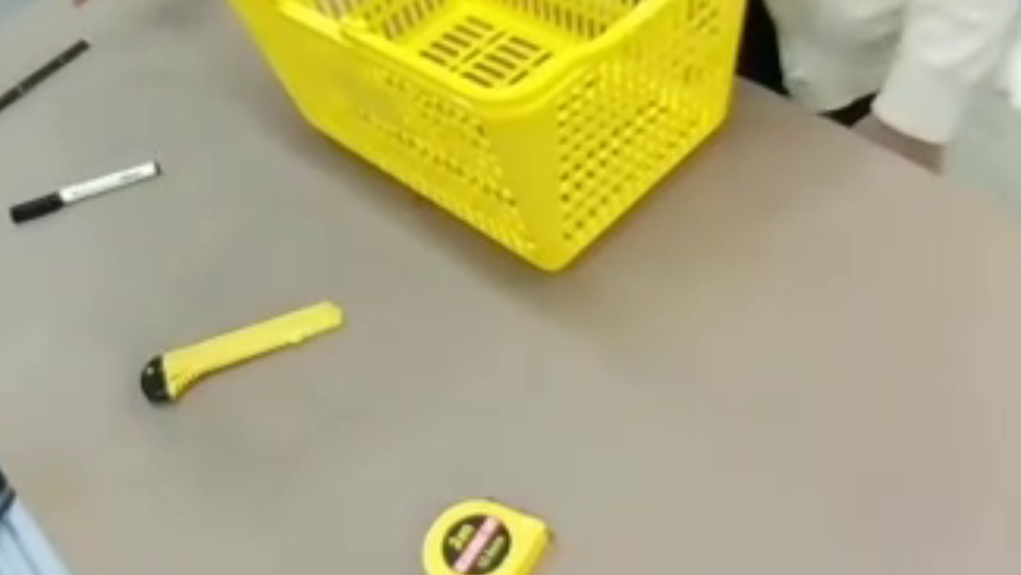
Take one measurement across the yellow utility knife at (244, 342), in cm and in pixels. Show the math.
True size ≈ 14.1 cm
Opposite edges: (141, 388), (331, 304)
Apparent size = √((331 − 141)² + (388 − 304)²) = 208 px
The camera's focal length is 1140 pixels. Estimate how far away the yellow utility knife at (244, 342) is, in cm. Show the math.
Distance = focal length × true size / apparent size = 1140 × 14.1 / 208 = 77.3 cm
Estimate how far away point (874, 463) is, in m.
0.588
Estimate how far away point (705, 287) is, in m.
0.699
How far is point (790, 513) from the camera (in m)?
0.584
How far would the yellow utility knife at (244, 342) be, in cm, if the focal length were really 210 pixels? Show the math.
Distance = focal length × true size / apparent size = 210 × 14.1 / 208 = 14.2 cm
